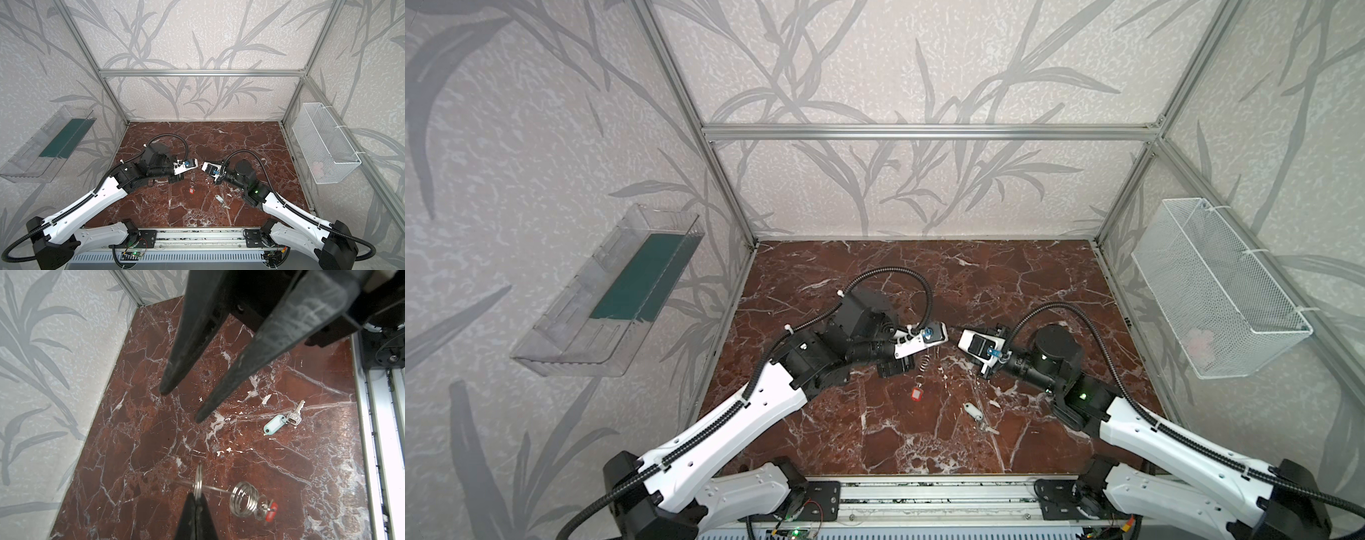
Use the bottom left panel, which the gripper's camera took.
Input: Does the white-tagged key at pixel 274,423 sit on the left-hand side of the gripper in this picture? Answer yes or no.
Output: No.
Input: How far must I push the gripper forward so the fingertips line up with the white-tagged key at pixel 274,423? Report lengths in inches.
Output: Approximately 8.6 inches.
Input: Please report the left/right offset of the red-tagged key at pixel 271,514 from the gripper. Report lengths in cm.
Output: Right 13.1 centimeters.
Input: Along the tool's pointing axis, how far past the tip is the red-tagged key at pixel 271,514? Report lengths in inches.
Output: Approximately 4.2 inches.
